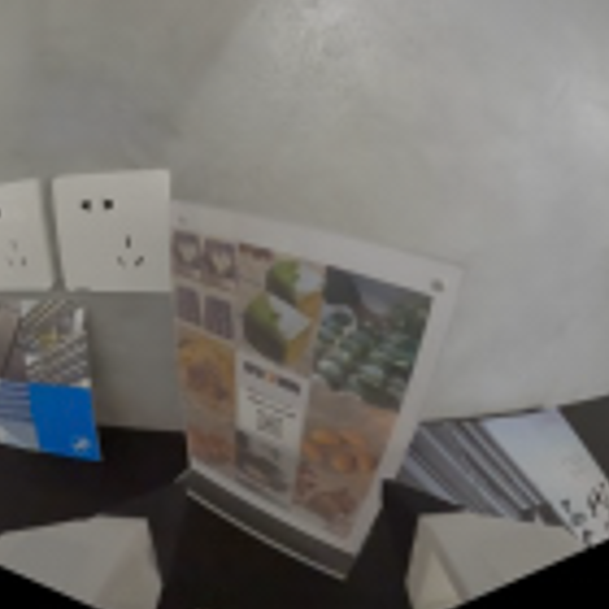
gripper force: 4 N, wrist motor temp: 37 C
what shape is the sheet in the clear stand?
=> Rectangular
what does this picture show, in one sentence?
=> A wrist-camera view of a photo-covered display stand on a dark surface, with wall sockets and printed material around it.
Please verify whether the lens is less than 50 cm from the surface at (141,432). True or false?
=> True
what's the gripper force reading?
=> The gripper force reads 4 N.
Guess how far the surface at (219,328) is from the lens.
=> 20.4 cm
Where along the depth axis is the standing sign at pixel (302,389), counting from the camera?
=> 19.2 cm
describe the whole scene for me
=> A clear stand holding a sheet of food-like photos sits on a dark surface against a grey wall. White wall sockets and a blue-and-grey printed item are on the left, and some printed material lies on the right. Two pale gripper fingers show at the bottom corners.
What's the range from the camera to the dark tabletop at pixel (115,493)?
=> 24.6 cm
